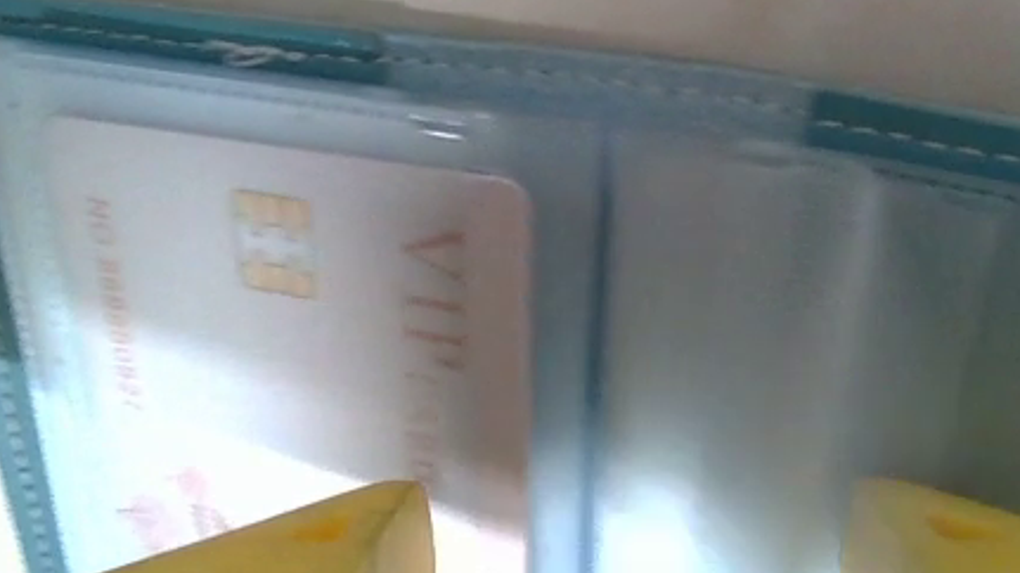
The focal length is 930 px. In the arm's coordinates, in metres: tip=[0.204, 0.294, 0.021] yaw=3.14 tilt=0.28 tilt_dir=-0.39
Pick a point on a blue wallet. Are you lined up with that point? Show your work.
Blue wallet: at (803, 287)
Going straight down, the gripper lands at: (659, 468)
Offset right in the picture ~ 0.014 m
Offset up in the picture ~ 0.023 m
Picture right, in the arm's axes = (cos(yaw), sin(yaw)) = (cos(3.14), sin(3.14)) = (-1.000, 0.002)
Picture up, in the arm's axes = (-sin(yaw), cos(yaw)) = (-0.002, -1.000)
Move = offset right * picture right + offset up * picture up = 0.014 * (-1.000, 0.002) + 0.023 * (-0.002, -1.000) = (-0.014, -0.023) m
New position = tip + move = (0.204, 0.294) + (-0.014, -0.023) = (0.190, 0.271) m
Length of the move = sqrt((-0.014)**2 + (-0.023)**2) = 0.027 m
Lined up (within 0.02 m)? 0.027 >= 0.02, so no
